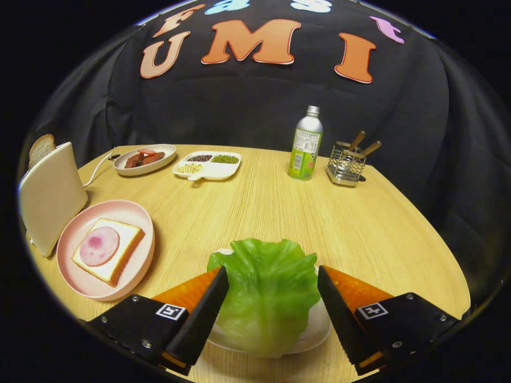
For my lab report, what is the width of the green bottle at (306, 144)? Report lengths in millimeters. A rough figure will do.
62
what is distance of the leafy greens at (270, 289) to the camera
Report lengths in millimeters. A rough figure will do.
158
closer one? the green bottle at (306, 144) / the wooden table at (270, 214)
wooden table
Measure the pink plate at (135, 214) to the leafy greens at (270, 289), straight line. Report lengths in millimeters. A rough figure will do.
250
